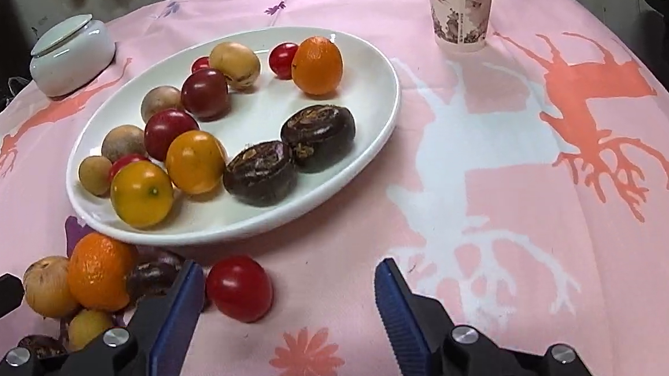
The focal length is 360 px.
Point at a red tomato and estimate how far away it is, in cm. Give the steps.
Pixel: (239, 288)
Edge pixels: (214, 264), (267, 313)
Span in the image = √((267 − 214)² + (313 − 264)²) = 72 px
True span ≈ 3.4 cm
Depth = focal length × true span / span in the image = 360 × 3.4 / 72 = 17.0 cm
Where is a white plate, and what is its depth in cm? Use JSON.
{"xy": [377, 100], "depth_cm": 23.9}
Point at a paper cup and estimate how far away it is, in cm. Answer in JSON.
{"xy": [458, 2], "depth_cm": 25.6}
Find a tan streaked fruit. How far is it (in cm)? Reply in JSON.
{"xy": [48, 286], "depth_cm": 16.5}
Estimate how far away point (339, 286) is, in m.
0.170
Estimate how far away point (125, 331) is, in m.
0.076
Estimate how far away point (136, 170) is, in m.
0.187
